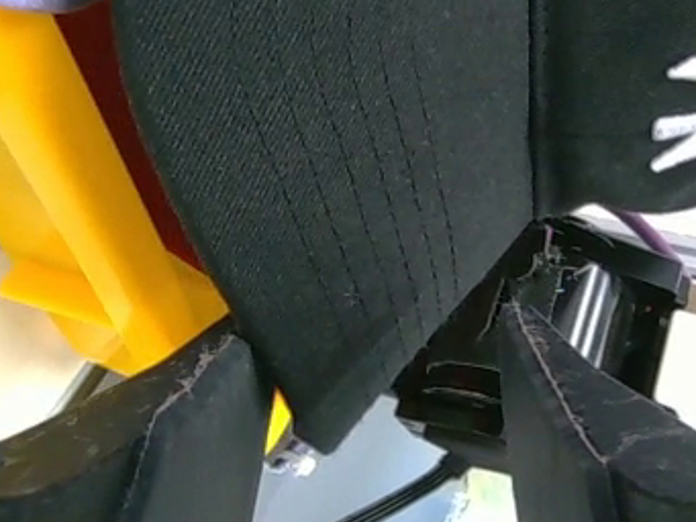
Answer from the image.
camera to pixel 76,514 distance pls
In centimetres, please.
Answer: 6.8
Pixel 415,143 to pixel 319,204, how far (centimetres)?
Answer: 2.1
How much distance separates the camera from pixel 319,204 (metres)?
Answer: 0.131
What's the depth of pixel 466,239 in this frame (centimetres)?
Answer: 15.5
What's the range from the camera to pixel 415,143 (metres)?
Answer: 0.137
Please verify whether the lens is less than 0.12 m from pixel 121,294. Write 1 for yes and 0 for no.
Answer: 0
